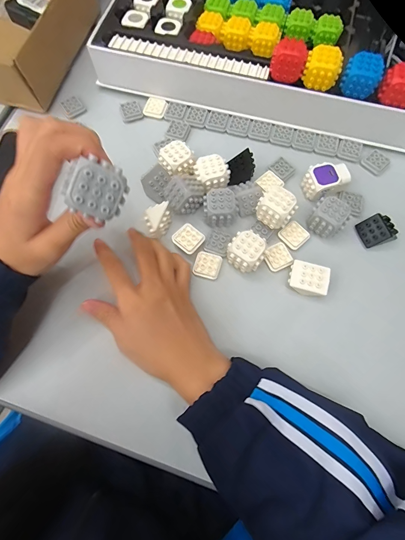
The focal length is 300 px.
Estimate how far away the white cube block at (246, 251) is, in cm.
31.4
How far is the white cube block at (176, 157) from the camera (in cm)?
34.8
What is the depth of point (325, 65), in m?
0.31
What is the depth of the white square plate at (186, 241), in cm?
32.5
